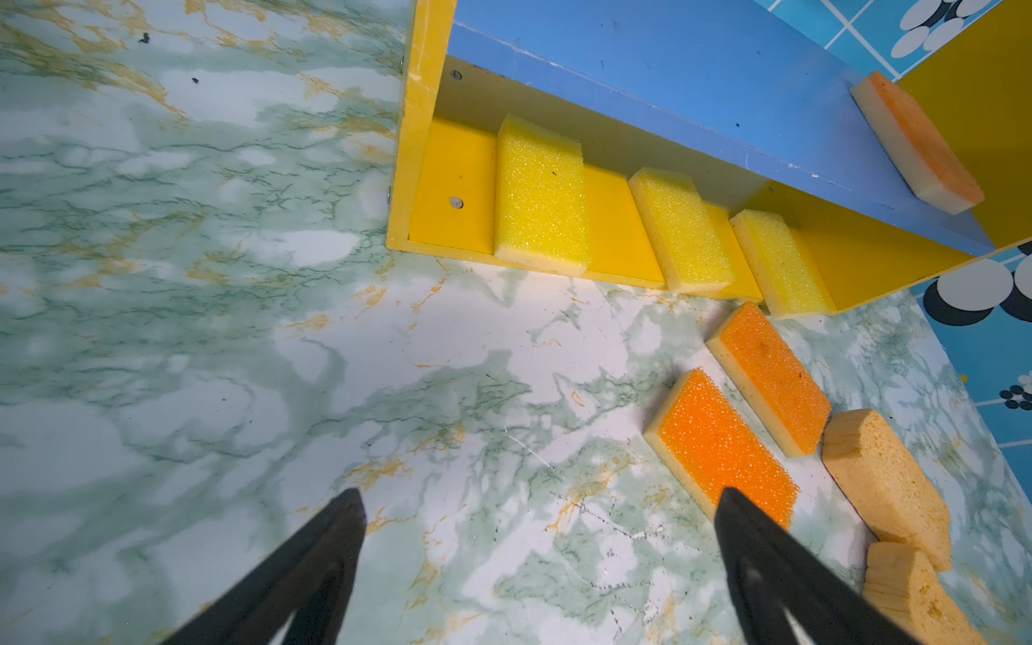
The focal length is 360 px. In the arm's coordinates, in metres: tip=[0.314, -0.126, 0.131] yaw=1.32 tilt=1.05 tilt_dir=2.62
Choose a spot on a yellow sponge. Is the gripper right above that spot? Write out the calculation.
Yellow sponge: pixel (539, 193)
Going straight down, the gripper lands at: (434, 515)
Offset right in the image ≈ 0.042 m
Offset up in the image ≈ 0.196 m
Image right, in the arm's axes = (cos(yaw), sin(yaw)) = (cos(1.32), sin(1.32)) = (0.248, 0.969)
Image up, in the arm's axes = (-sin(yaw), cos(yaw)) = (-0.969, 0.248)
Move = offset right × image right + offset up × image up = 0.042 × (0.248, 0.969) + 0.196 × (-0.969, 0.248) = (-0.180, 0.089) m
New position = tip + move = (0.314, -0.126) + (-0.180, 0.089) = (0.134, -0.037) m
Distance to move = √((-0.180)² + 0.089²) = 0.201 m
Lined up (within 0.02 m)? 0.201 ≥ 0.02, so no
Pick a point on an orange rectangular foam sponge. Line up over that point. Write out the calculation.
Orange rectangular foam sponge: pixel (700, 437)
Going straight down, the gripper lands at: (434, 515)
Offset right in the image ≈ 0.179 m
Offset up in the image ≈ 0.047 m
Image right, in the arm's axes = (cos(yaw), sin(yaw)) = (cos(1.32), sin(1.32)) = (0.248, 0.969)
Image up, in the arm's axes = (-sin(yaw), cos(yaw)) = (-0.969, 0.248)
Move = offset right × image right + offset up × image up = 0.179 × (0.248, 0.969) + 0.047 × (-0.969, 0.248) = (-0.001, 0.185) m
New position = tip + move = (0.314, -0.126) + (-0.001, 0.185) = (0.313, 0.059) m
Distance to move = √((-0.001)² + 0.185²) = 0.185 m
Lined up before moving (within 0.02 m)? 0.185 ≥ 0.02, so no
